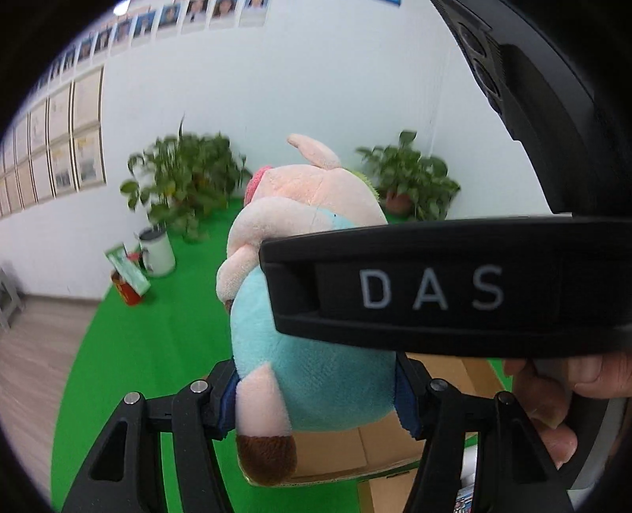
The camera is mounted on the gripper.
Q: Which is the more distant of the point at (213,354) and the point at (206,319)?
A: Seen from the camera, of the point at (213,354) and the point at (206,319) the further one is the point at (206,319).
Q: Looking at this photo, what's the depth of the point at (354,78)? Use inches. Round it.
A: In this image, the depth of the point at (354,78) is roughly 31 inches.
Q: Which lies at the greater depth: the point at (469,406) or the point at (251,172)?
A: As for the point at (469,406) and the point at (251,172), the farther away is the point at (251,172).
